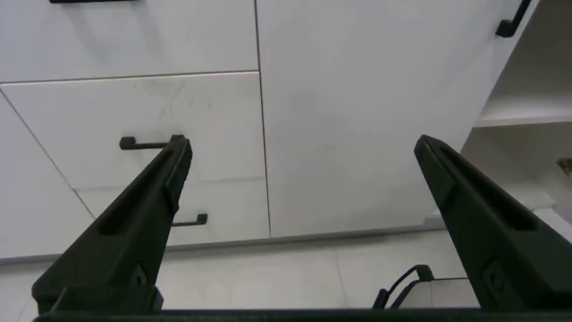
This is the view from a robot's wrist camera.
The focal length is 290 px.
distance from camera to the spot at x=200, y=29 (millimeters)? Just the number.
386
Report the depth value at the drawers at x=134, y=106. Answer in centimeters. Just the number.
45.0
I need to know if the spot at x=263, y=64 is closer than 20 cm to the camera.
Nope
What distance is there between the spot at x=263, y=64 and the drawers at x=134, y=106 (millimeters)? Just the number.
210
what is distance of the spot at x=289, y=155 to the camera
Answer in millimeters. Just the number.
541
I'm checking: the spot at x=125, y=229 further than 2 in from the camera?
Yep
